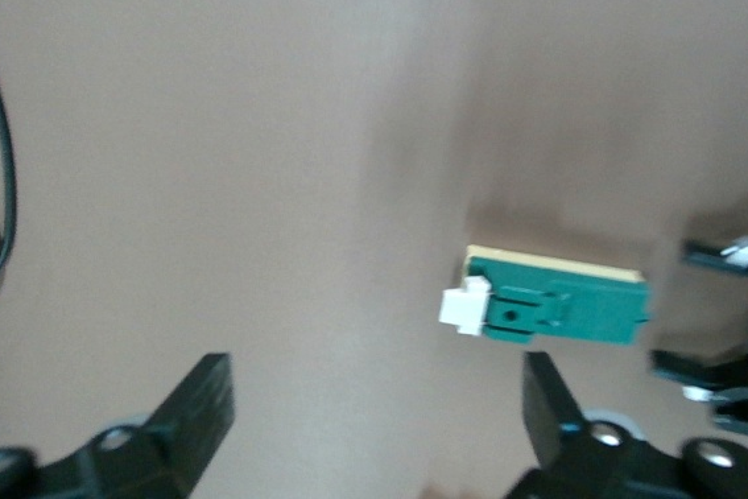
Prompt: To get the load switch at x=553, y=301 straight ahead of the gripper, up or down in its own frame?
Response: down

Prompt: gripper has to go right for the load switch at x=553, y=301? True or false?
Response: true

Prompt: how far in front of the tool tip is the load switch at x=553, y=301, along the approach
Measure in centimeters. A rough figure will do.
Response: 16

